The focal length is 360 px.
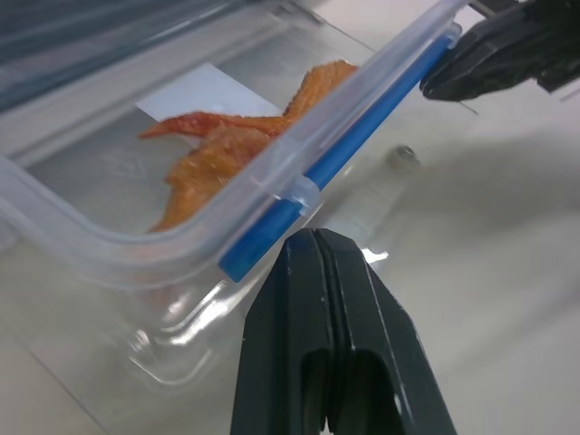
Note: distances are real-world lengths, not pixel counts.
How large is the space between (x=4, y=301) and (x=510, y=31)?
230 mm

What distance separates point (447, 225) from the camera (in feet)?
0.592

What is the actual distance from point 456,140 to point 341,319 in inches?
7.60

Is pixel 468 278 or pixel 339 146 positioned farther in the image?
pixel 468 278

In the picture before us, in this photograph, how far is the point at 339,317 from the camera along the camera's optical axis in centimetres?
6.1

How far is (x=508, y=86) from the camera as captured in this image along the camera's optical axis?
0.178 m

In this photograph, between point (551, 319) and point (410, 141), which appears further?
point (410, 141)

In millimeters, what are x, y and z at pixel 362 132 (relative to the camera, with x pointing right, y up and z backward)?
(28, 33, -138)

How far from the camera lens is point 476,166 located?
207 millimetres

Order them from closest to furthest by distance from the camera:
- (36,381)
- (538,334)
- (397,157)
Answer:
(36,381) → (538,334) → (397,157)

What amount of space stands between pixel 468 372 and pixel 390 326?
0.336ft

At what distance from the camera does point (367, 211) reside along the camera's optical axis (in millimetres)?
178

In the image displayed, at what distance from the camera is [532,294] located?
0.540 feet

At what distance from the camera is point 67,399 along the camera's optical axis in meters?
0.114

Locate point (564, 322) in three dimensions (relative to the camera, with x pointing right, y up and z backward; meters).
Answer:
(0.123, -0.047, -0.159)

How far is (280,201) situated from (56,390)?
0.096m

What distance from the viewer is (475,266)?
0.169 metres

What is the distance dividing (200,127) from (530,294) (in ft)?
0.544

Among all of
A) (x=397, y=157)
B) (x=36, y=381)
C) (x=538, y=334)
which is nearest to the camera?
(x=36, y=381)

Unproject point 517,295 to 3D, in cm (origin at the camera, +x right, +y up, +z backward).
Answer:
(10.4, -3.6, -16.3)

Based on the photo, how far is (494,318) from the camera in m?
0.154

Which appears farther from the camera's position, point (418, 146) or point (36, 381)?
point (418, 146)

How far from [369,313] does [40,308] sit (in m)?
0.125
